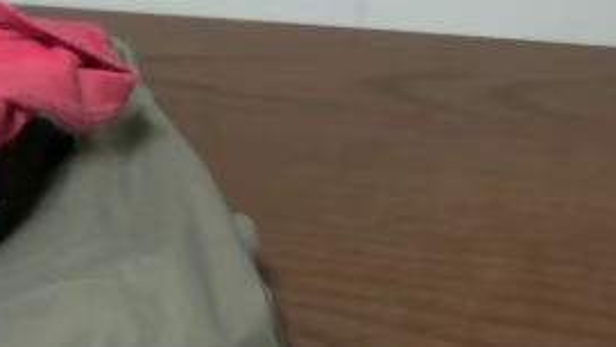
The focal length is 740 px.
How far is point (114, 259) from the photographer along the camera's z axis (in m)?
0.260

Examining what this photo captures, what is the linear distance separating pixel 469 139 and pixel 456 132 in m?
0.011

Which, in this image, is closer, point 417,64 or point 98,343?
point 98,343

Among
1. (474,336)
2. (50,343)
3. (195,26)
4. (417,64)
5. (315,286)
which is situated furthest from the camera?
(195,26)

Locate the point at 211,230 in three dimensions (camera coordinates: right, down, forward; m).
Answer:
(-0.033, 0.021, 0.279)

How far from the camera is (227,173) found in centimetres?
43.5

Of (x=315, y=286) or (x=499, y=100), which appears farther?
(x=499, y=100)

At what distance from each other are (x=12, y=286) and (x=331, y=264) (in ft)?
0.504

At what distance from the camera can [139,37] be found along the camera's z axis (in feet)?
1.966

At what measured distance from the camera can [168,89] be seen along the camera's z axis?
0.524 meters

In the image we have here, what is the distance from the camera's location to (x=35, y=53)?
0.955ft

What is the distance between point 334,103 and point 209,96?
3.27 inches

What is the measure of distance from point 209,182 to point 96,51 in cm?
6.3

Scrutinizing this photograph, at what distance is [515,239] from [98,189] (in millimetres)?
203

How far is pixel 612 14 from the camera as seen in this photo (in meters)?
0.562

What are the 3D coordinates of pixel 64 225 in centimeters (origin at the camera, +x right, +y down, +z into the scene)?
(-8.3, 1.8, 27.6)

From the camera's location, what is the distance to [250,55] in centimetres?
56.9

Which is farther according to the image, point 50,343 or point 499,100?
point 499,100

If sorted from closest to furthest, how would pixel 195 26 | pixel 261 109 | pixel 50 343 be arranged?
pixel 50 343 < pixel 261 109 < pixel 195 26

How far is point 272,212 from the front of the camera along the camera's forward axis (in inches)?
15.83

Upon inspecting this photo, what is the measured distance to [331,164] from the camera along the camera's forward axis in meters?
0.439

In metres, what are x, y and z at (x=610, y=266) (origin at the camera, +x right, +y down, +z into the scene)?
(0.152, 0.047, 0.352)

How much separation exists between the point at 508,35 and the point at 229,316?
416 millimetres
